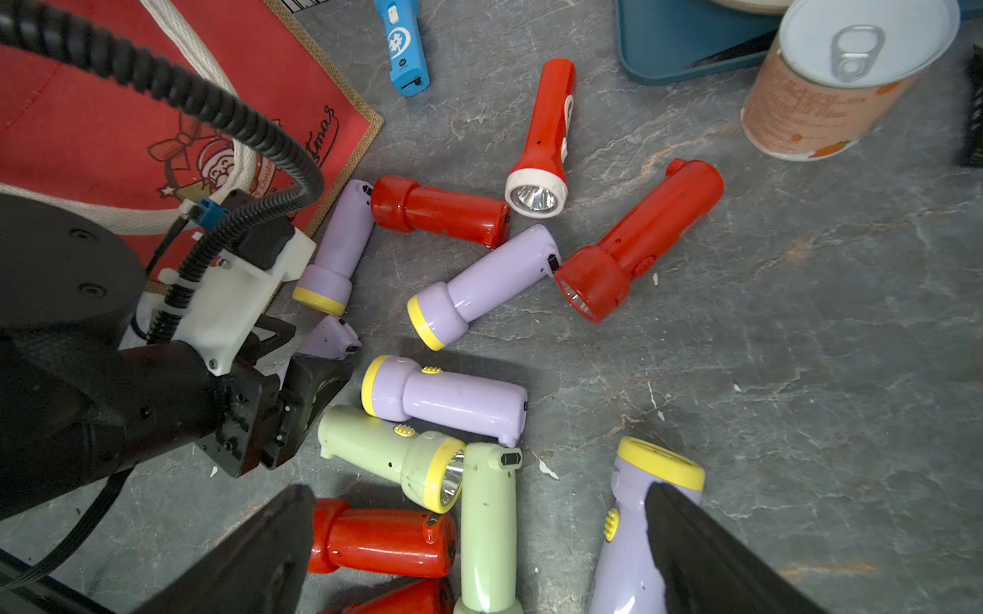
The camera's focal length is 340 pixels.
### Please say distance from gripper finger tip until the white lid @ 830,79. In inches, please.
10.7 in

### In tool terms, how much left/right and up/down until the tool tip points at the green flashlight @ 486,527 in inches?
0.1 in right; 4.9 in down

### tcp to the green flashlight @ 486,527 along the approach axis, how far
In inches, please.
2.9 in

